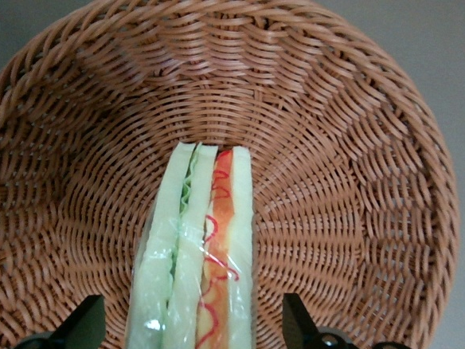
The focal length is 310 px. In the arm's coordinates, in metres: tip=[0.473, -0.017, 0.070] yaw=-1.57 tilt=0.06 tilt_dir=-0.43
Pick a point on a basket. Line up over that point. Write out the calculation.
Basket: pixel (85, 115)
Going straight down, the gripper lands at: (212, 294)
Error right in the picture: about -0.080 m
Error up in the picture: about 0.098 m
Picture right, in the arm's axes = (cos(yaw), sin(yaw)) = (cos(-1.57), sin(-1.57)) = (0.001, -1.000)
Picture up, in the arm's axes = (-sin(yaw), cos(yaw)) = (1.000, 0.001)
Move = error right * picture right + error up * picture up = -0.080 * (0.001, -1.000) + 0.098 * (1.000, 0.001) = (0.098, 0.080) m
New position = tip + move = (0.473, -0.017) + (0.098, 0.080) = (0.571, 0.063) m
Distance to move = sqrt(0.098^2 + 0.080^2) = 0.127 m
Lined up before the move (within 0.02 m)? 0.127 >= 0.02, so no
